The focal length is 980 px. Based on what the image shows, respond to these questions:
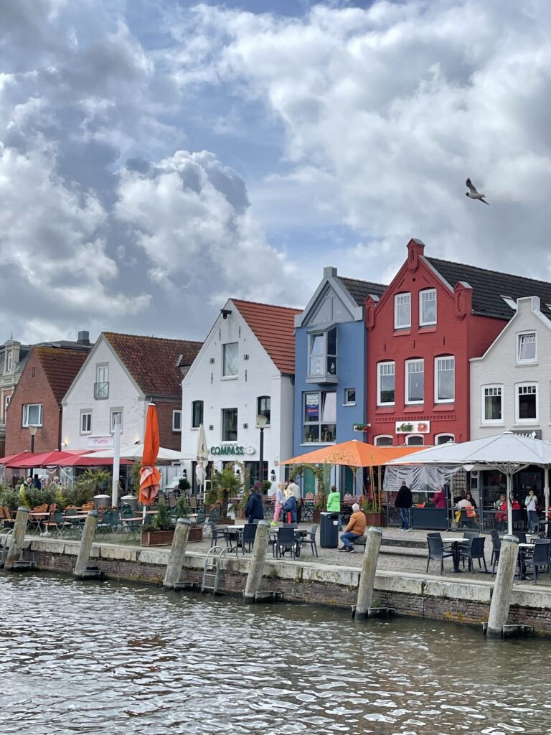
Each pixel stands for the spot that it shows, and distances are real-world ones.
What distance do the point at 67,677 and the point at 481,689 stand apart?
6.47 meters

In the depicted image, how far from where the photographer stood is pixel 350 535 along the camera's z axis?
83.5 ft

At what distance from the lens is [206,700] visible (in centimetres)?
1416

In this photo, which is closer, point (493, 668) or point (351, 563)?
point (493, 668)

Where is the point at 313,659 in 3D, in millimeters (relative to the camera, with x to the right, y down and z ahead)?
(653, 4976, 16609)

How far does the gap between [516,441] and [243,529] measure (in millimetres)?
7177

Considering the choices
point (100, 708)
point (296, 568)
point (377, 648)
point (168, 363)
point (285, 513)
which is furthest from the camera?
point (168, 363)

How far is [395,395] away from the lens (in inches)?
1670

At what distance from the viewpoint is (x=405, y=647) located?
17531mm

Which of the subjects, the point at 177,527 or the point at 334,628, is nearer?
the point at 334,628

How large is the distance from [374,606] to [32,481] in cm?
2922

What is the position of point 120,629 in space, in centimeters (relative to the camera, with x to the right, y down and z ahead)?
(-309, 521, 1944)

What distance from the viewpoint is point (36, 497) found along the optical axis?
1296 inches

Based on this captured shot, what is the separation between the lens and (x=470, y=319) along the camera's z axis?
39906mm

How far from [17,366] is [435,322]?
37.0 metres

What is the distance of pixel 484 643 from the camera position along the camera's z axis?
1755 centimetres

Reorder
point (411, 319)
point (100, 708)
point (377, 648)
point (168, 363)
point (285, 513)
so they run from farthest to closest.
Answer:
point (168, 363) → point (411, 319) → point (285, 513) → point (377, 648) → point (100, 708)

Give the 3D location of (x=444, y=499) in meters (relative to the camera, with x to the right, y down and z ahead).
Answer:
(6.61, 5.18, 38.16)

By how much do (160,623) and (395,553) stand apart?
7.62m

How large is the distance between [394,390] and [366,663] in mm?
26828

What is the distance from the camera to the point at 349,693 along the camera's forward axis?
1446cm

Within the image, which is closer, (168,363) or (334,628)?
(334,628)

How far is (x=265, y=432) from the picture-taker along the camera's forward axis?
4722cm
